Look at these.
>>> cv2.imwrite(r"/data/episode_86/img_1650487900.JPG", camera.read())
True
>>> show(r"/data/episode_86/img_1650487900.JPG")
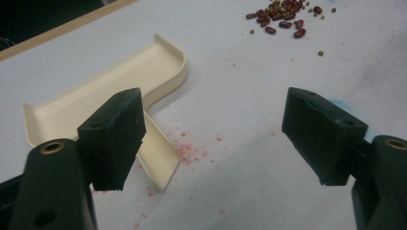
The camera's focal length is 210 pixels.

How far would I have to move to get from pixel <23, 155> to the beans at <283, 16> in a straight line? About 343mm, straight-line.
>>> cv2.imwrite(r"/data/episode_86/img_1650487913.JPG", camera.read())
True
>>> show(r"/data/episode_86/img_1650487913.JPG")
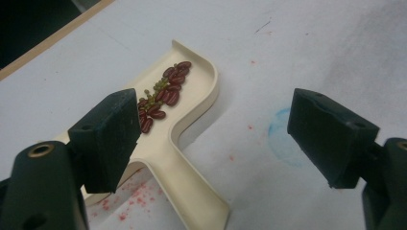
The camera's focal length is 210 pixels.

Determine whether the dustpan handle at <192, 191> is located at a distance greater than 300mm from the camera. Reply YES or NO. NO.
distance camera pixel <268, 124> It's 164mm away.
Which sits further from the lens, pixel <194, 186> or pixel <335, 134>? Pixel <194, 186> sits farther back.
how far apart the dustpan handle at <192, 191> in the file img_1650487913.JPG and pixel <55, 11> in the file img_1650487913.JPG Approximately 1730mm.
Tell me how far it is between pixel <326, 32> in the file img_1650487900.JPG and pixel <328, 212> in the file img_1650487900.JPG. My estimate is 209mm.
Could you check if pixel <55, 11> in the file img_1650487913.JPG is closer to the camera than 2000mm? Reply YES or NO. YES.
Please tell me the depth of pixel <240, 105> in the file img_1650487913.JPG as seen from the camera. Approximately 181mm.
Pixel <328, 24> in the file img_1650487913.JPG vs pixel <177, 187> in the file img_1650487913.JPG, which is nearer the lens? Pixel <177, 187> in the file img_1650487913.JPG is nearer.
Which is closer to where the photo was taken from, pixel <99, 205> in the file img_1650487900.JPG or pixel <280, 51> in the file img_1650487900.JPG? It looks like pixel <99, 205> in the file img_1650487900.JPG is nearer.
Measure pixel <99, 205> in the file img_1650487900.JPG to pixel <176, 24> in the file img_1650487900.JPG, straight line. About 262mm.
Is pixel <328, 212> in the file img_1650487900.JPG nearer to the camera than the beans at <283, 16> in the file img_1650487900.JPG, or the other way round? It looks like pixel <328, 212> in the file img_1650487900.JPG is nearer.
